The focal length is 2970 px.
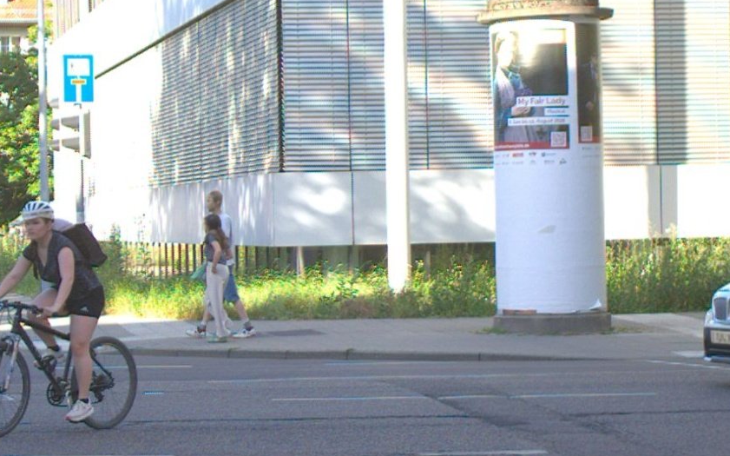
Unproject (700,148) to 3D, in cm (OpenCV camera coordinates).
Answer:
(538, -128, 4824)

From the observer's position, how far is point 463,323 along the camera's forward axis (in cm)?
3842

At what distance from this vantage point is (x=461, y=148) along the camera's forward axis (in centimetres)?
4752

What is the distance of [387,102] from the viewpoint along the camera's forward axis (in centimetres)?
4730

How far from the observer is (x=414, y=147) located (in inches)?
1868

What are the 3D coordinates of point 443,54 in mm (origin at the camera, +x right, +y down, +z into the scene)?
(1242, -2735, 47492)

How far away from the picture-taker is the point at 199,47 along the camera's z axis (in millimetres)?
60975

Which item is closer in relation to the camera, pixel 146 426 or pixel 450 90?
pixel 146 426

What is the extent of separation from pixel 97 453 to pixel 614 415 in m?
5.03

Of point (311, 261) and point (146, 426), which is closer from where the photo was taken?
point (146, 426)

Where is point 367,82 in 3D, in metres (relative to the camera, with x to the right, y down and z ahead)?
(0.04, -2.28, 47.28)

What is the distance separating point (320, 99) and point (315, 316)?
7.52 m

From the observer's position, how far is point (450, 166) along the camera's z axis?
47.5m

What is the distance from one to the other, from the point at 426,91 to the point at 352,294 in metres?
4.05

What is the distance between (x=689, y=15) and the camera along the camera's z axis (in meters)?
48.2

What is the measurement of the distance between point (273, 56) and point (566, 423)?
29542 millimetres

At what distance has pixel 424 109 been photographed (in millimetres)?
43354

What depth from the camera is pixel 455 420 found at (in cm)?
2180

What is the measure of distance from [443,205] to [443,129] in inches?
47.0

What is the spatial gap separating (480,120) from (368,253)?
2804 millimetres
